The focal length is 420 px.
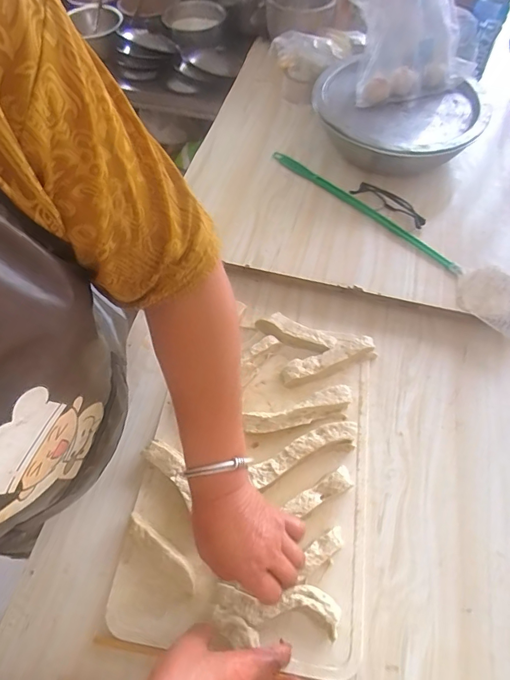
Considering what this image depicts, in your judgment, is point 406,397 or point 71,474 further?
point 406,397

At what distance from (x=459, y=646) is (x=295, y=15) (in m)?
1.026

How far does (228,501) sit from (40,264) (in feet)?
0.865

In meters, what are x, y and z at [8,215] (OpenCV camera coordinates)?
(-0.124, -0.062, 0.209)

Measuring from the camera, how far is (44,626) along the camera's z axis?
45.0 cm

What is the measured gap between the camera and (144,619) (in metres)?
0.449

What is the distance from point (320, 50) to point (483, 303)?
1.824 feet

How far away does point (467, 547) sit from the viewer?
1.586 feet

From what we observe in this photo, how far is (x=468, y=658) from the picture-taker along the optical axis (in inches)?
16.88

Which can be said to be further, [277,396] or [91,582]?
[277,396]

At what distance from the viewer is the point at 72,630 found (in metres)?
0.446

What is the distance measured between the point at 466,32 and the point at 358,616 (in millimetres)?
947

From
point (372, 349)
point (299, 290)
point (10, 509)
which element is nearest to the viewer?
point (10, 509)

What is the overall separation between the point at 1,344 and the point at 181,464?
13.10 inches

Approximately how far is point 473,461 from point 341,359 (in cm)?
20.9

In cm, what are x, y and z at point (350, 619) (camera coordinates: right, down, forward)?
(10.2, 30.0, 44.6)

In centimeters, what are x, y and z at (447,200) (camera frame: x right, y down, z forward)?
(33.8, -24.4, 73.0)

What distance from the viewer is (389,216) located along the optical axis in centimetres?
70.4

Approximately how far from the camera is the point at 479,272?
644 millimetres

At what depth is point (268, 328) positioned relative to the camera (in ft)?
2.026

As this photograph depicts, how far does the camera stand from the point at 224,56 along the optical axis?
1160 millimetres

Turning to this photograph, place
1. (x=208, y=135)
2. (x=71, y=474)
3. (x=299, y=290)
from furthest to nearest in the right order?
(x=208, y=135) > (x=299, y=290) > (x=71, y=474)

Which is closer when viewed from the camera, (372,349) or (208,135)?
(372,349)
